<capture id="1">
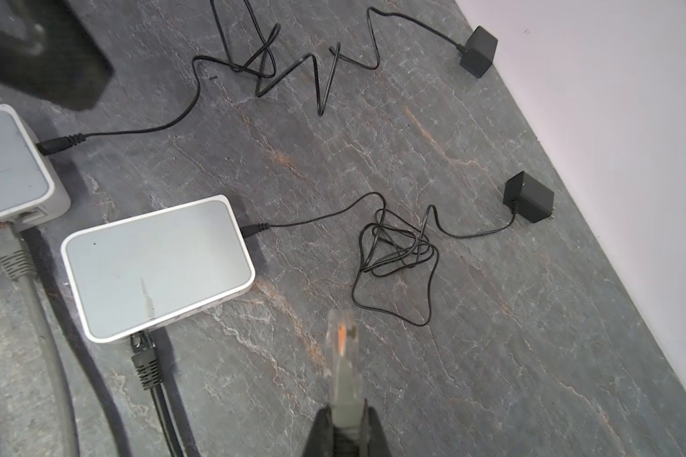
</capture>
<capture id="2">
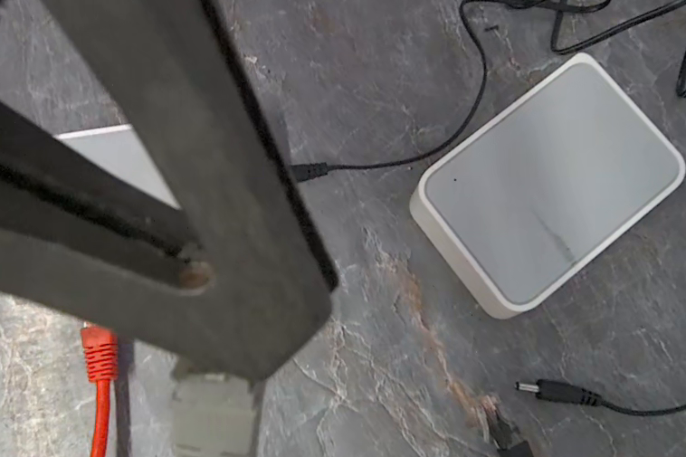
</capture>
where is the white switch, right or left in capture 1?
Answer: left
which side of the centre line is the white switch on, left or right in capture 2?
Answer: right
